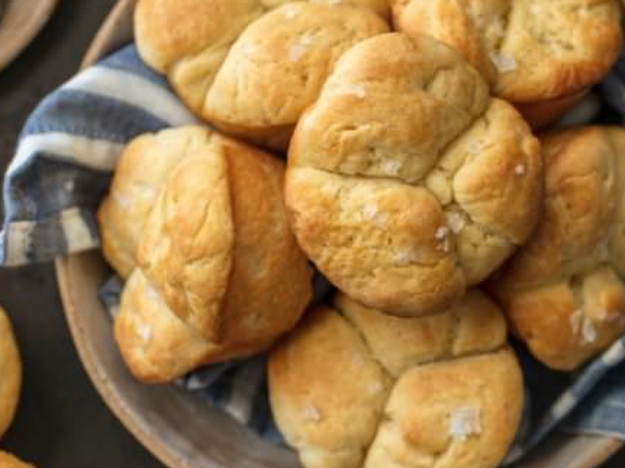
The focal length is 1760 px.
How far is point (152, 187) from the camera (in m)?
0.515
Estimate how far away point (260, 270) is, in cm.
48.8
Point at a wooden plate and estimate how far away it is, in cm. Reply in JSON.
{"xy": [231, 442], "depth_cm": 55.3}
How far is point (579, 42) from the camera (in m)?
0.508
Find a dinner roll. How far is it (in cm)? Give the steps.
Pixel: (409, 176)
Opposite edges: (400, 34), (418, 315)
Size in the image = sqrt((418 - 400)**2 + (315 - 34)**2) = 282 px
True size ~ 7.6 cm
Depth = focal length * true size / size in the image = 1760 * 7.6 / 282 = 47.4 cm
